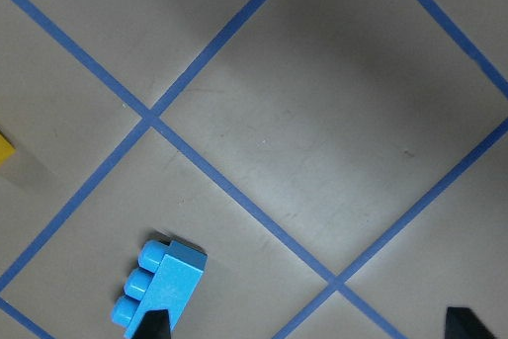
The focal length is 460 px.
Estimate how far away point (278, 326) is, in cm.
45.5
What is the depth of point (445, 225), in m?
0.437
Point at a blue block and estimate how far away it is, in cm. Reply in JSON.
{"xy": [167, 277], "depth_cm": 40.4}
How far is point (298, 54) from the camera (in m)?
0.397
